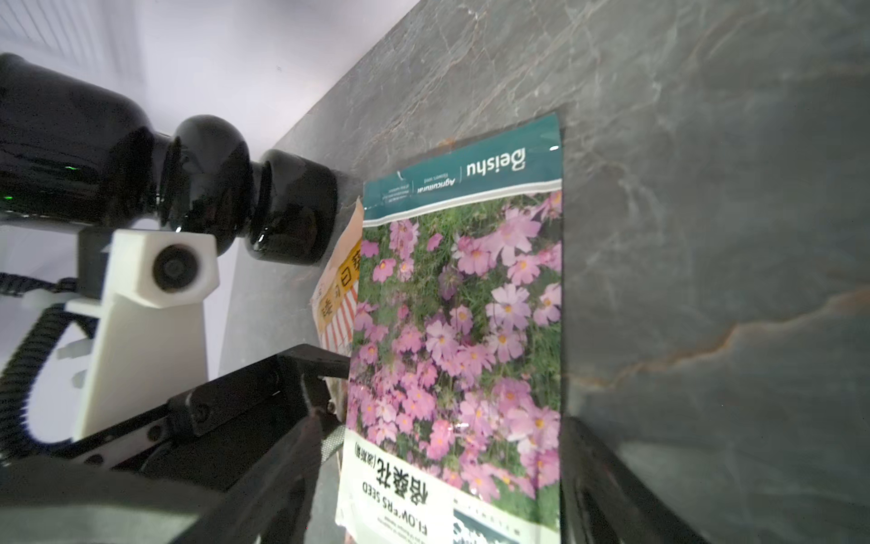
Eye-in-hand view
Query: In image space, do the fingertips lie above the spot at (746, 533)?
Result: yes
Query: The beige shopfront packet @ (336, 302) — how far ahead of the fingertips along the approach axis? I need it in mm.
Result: 134 mm
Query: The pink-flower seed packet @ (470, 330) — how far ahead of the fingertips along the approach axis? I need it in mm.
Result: 39 mm
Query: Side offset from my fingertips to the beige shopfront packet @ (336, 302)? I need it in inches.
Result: left by 3.0 in
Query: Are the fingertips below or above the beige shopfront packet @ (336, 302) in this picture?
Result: below
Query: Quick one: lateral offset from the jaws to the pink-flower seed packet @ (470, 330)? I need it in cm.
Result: right by 1.3 cm
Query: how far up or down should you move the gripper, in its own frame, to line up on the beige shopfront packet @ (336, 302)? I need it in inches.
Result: down by 1.5 in
